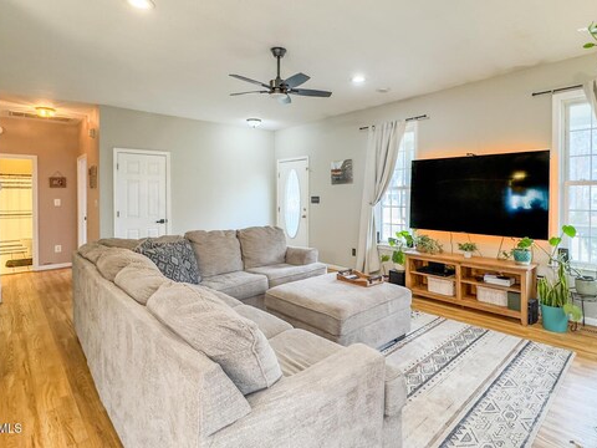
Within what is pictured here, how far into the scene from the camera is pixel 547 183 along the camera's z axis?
129 inches

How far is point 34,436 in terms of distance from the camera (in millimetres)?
2005

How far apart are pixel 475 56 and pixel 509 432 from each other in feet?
10.5

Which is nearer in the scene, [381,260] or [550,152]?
[550,152]

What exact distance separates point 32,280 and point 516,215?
688 cm

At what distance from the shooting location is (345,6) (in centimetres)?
256

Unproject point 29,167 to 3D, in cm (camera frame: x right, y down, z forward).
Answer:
(-578, -122, 802)

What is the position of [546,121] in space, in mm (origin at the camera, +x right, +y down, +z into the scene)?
(2588, -1069, 3428)

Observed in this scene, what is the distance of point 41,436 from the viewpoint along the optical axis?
78.8 inches

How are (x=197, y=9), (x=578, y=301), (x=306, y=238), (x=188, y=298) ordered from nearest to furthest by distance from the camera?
1. (x=188, y=298)
2. (x=197, y=9)
3. (x=578, y=301)
4. (x=306, y=238)

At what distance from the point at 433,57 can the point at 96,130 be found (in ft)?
15.8

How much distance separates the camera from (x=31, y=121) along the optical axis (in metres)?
6.46

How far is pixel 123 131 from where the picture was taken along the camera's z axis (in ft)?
18.0

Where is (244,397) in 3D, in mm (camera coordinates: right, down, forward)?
(-171, 561, 1142)

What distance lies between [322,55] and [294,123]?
3.09 m

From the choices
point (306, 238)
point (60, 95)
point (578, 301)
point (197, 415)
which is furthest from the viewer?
point (306, 238)

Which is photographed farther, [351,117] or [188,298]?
[351,117]

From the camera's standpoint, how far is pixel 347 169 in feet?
18.5

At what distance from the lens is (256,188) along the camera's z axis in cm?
697

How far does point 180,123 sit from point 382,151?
3.42 m

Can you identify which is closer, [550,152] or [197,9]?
[197,9]

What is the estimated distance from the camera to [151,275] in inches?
74.3

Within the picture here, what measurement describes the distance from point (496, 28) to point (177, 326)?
3223mm
